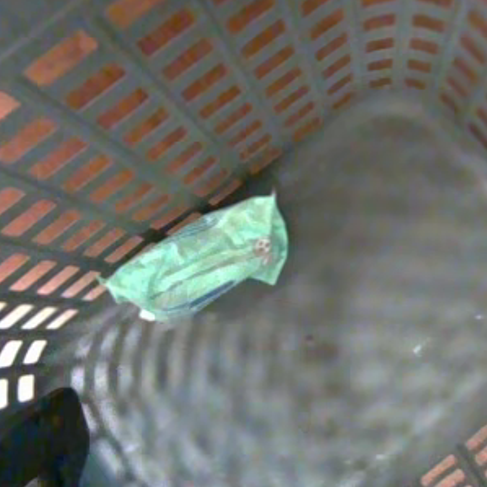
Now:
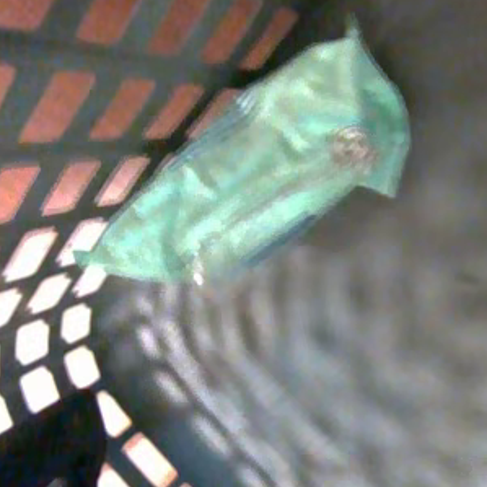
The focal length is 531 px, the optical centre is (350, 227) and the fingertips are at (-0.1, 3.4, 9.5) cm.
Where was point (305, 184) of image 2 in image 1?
[235, 261]
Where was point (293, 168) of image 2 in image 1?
[232, 252]
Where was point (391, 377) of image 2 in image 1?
[255, 404]
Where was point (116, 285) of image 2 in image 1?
[69, 329]
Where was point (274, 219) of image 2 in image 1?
[213, 278]
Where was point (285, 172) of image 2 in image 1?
[227, 253]
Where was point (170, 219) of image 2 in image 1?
[157, 269]
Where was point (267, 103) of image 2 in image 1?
[223, 219]
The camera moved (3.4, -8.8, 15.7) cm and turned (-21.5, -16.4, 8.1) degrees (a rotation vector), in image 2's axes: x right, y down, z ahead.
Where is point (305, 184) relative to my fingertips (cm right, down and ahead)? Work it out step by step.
Match in image 1: (235, 261)
Lens distortion: small
With the camera's turn undone = (235, 261) rotated by (21.5, 16.4, -8.1) degrees = (380, 62)
Parallax in y = 62 - 184 = -122 px
Pixels from centre = 62 - 227 = -165 px
Depth = (focal length * move down - pixels from centre * move ahead) / parallax = (531 * (-8.8) - (-165) * 15.7) / (-122) = (-4672.8 - (-2590.5)) / (-122) = -2082.3 / (-122) = 17.1 cm
Right of the camera = (x - centre x) * depth / focal length = (305 - 350) * 17.1 / 531 = -1.4 cm
Down from the camera = (y - centre y) * depth / focal length = (184 - 227) * 17.1 / 531 = -1.4 cm
From the fingertips = (right, down, depth) - fingertips = (-1.4, -1.4, 17.1) - (-0.1, 3.4, 9.5) = (-1.3, -4.8, 7.6) cm
Between the fingers? no
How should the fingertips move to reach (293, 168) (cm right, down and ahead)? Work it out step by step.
Match in image 1: (232, 252)
Lens distortion: small
With the camera's turn undone = (232, 252) rotated by (21.5, 16.4, -8.1) degrees = (375, 53)
Parallax in y = 53 - 168 = -115 px
Pixels from centre = 53 - 227 = -174 px
Depth = (focal length * move down - pixels from centre * move ahead) / parallax = (531 * (-8.8) - (-174) * 15.7) / (-115) = (-4672.8 - (-2731.8)) / (-115) = -1941 / (-115) = 16.9 cm
Right of the camera = (x - centre x) * depth / focal length = (293 - 350) * 16.9 / 531 = -1.8 cm
Down from the camera = (y - centre y) * depth / focal length = (168 - 227) * 16.9 / 531 = -1.9 cm
From the fingertips = (right, down, depth) - fingertips = (-1.8, -1.9, 16.9) - (-0.1, 3.4, 9.5) = (-1.7, -5.3, 7.4) cm
Between the fingers? no
